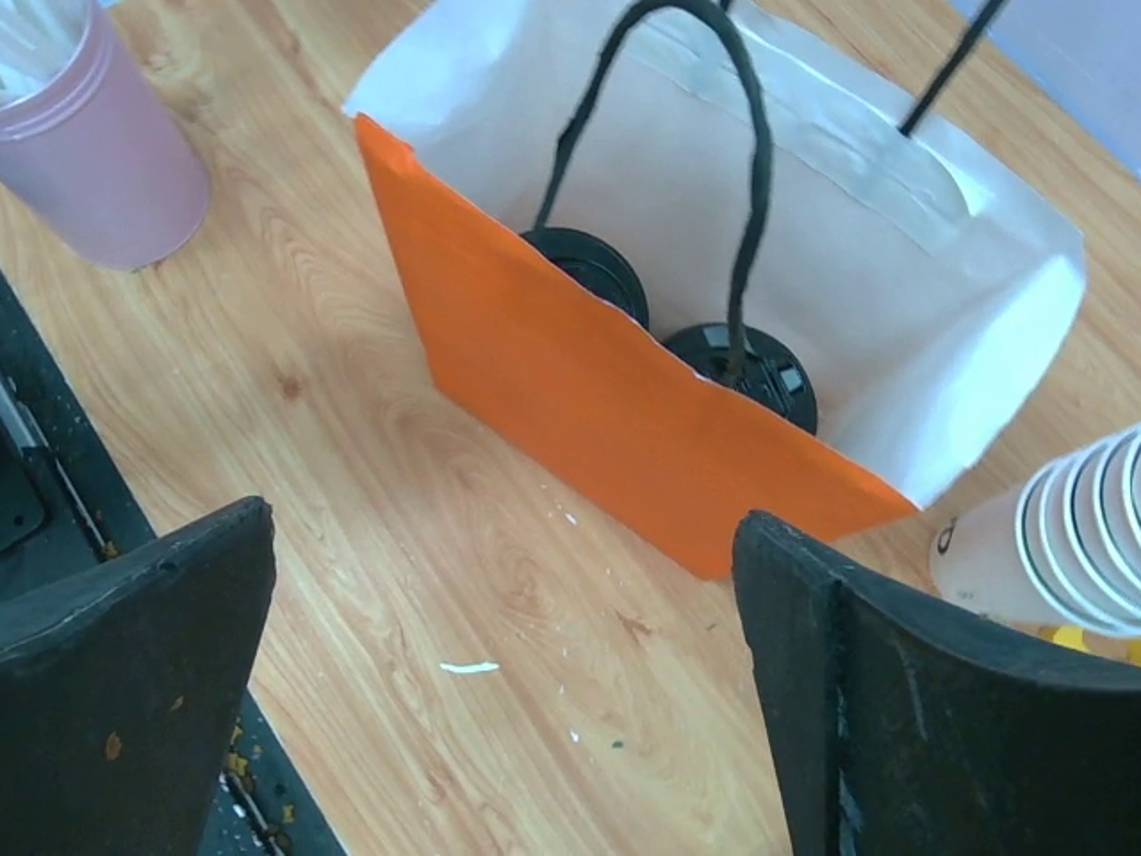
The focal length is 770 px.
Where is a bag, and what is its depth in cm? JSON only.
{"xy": [915, 289], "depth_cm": 30.7}
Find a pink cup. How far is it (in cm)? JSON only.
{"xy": [86, 150], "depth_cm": 41.3}
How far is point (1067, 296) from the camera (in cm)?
23.5
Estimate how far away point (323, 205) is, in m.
0.532
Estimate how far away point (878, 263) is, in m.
0.309
